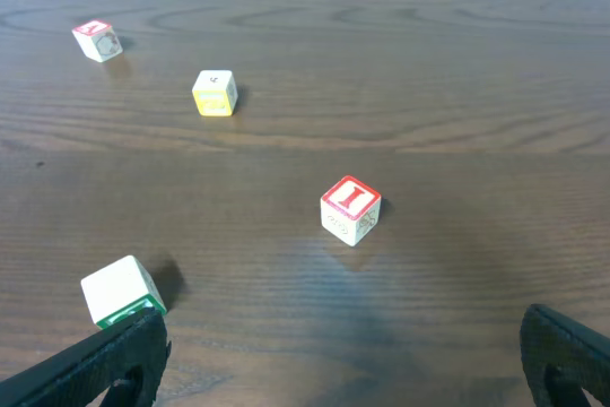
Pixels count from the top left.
To get farther from the block at [119, 287], which way should the gripper slide sideways in the camera's view, right or left?
Right

Suppose a bug flipped the camera feed horizontally. Would the cube at [349, 201] then show up to the left or right of the block at [119, 287]?
Left

